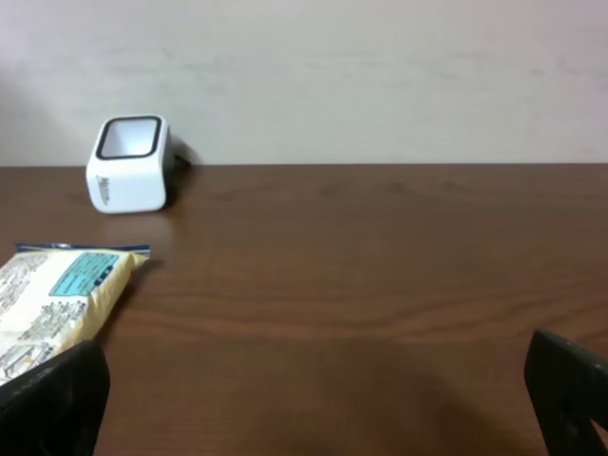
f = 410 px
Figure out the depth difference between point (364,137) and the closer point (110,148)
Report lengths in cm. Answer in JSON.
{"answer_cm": 9.0}
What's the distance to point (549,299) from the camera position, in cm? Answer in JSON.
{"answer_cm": 34.8}
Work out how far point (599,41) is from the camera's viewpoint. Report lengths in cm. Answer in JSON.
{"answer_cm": 50.9}
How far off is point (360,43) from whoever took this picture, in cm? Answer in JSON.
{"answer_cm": 52.4}
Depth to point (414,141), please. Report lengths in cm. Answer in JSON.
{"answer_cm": 58.9}
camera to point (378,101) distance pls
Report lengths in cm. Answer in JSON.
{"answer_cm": 56.2}
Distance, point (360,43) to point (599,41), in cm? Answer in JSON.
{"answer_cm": 30.2}
